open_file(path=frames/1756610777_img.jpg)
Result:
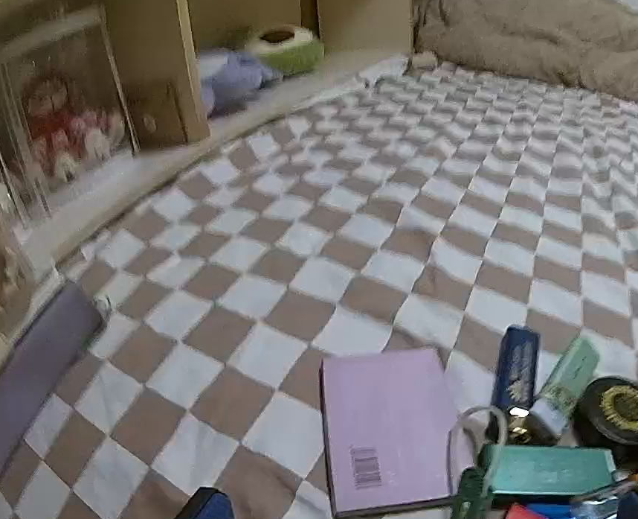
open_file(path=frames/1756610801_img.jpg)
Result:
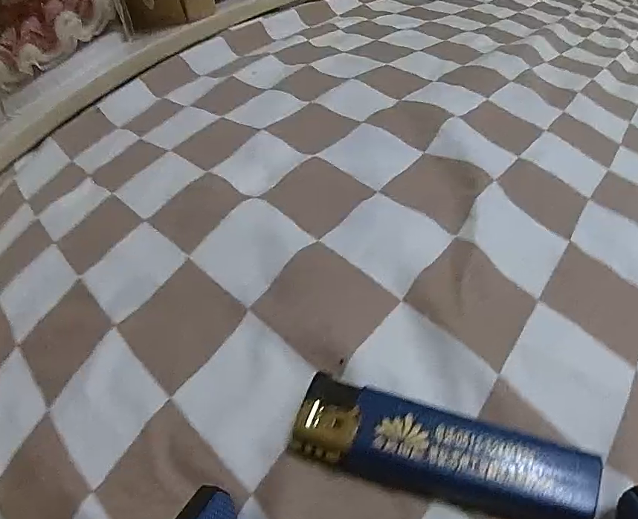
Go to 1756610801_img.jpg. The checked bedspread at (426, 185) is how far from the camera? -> The checked bedspread at (426, 185) appears at a camera distance of 18.5 centimetres.
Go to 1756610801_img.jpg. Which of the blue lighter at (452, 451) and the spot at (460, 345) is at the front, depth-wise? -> Looking at the blue lighter at (452, 451) and the spot at (460, 345), what sits nearer the lens is the blue lighter at (452, 451).
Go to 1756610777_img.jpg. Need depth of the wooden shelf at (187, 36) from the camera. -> The wooden shelf at (187, 36) has a depth from the camera of 47.7 centimetres.
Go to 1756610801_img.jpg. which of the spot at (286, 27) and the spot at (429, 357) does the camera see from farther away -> Comparing the spot at (429, 357) and the spot at (286, 27), the more distant object is the spot at (286, 27).
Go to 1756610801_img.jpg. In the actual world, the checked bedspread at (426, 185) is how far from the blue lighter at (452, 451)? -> The checked bedspread at (426, 185) and the blue lighter at (452, 451) are 11.7 centimetres apart.
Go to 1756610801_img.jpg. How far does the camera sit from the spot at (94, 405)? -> The depth at the spot at (94, 405) is 13.1 centimetres.
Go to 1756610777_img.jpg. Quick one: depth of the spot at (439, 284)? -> The camera sees the spot at (439, 284) at a depth of 30.4 centimetres.
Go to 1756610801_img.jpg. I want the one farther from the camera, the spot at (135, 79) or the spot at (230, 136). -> Comparing the spot at (135, 79) with the spot at (230, 136), the object at greater depth is the spot at (135, 79).
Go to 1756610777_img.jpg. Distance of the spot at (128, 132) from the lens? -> Looking through the camera, the spot at (128, 132) is about 54.5 centimetres away.
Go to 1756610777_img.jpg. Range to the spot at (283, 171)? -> Looking through the camera, the spot at (283, 171) is about 48.2 centimetres away.
